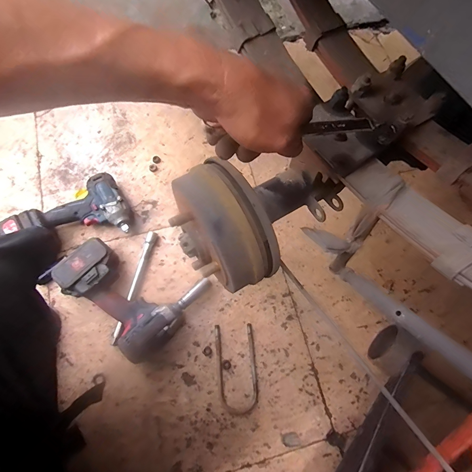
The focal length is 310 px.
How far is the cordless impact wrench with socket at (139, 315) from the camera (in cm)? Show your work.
Endpoints: (87, 240), (177, 331)
Real span ≈ 26.0 cm
Span in the image = sqrt((177 - 87)^2 + (331 - 240)^2) = 128 px
Depth = focal length * real span / span in the image = 310 * 26.0 / 128 = 63.0 cm
